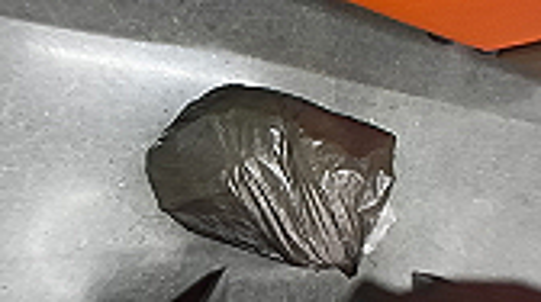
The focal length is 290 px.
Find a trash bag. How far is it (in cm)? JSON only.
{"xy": [265, 178], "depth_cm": 35.6}
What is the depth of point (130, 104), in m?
0.50
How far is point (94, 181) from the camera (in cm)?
48.4
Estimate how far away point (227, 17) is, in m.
0.56
